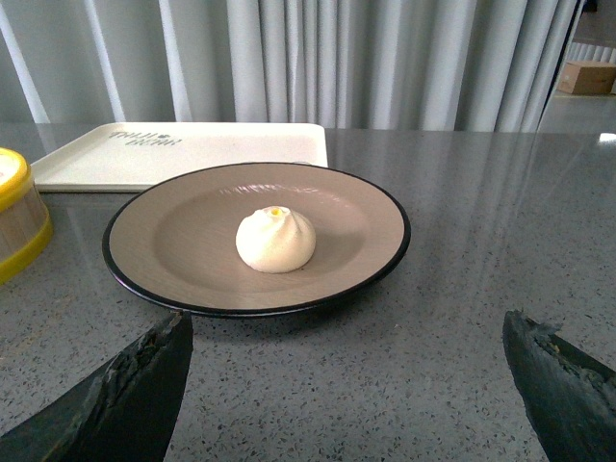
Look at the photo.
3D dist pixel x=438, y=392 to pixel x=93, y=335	8.8 inches
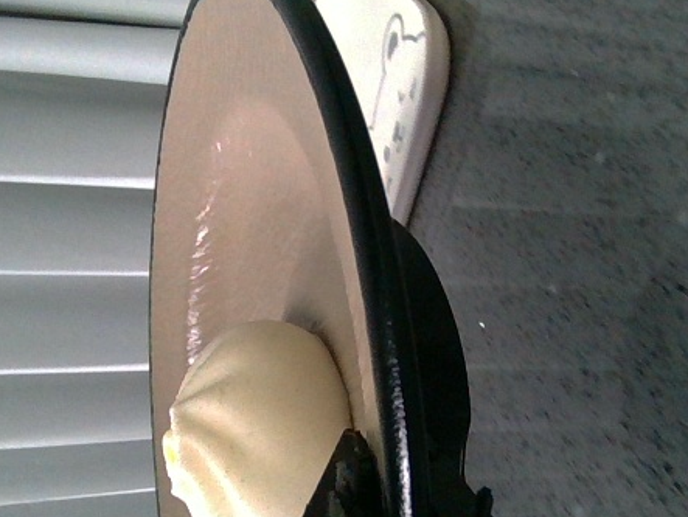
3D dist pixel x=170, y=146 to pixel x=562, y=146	5.5 inches
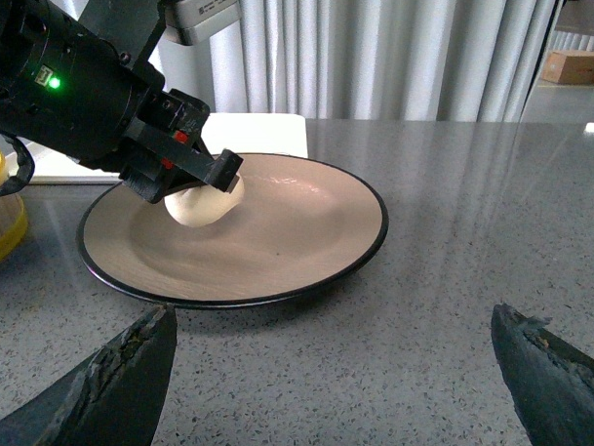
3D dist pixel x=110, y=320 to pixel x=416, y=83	25.1 inches
